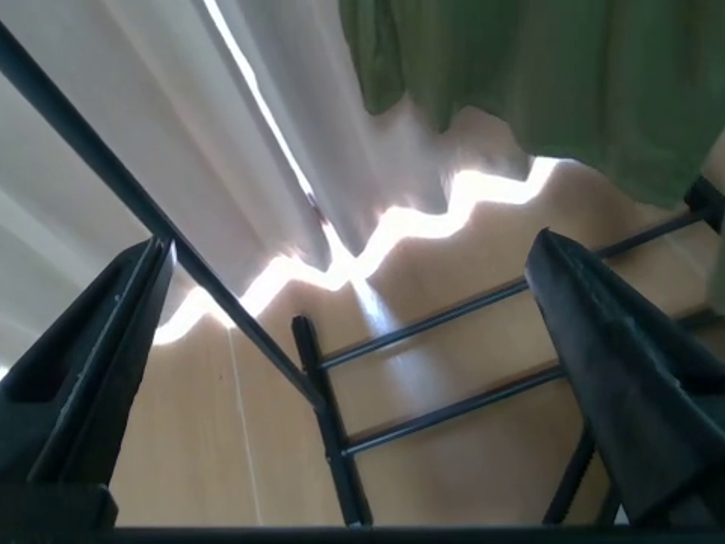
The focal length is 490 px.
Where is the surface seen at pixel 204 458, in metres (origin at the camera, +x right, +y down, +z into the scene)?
(-0.281, 0.330, 0.840)

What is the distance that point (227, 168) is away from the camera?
693 mm

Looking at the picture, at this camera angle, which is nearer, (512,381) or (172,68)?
(172,68)

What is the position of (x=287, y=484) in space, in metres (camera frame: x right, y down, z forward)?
(-0.123, 0.344, 0.784)

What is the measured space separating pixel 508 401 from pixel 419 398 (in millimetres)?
134

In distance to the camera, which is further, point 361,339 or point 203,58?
point 361,339

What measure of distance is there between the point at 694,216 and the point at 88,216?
92.6cm

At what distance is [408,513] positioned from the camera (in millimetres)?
724

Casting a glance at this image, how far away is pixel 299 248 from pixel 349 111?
274 mm

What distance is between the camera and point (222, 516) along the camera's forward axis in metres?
0.79

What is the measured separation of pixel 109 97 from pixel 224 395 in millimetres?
547

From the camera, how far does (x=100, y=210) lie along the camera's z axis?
678 millimetres

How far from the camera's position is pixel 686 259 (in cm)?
79.2

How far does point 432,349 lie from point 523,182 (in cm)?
35.8

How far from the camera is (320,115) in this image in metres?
0.67

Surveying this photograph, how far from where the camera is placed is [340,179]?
0.77 meters

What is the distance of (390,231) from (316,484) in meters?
0.45

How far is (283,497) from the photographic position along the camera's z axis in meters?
0.78

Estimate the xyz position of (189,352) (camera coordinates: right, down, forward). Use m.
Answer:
(-0.348, 0.161, 0.950)

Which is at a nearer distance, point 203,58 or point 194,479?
point 203,58

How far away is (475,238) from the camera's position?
90.8cm
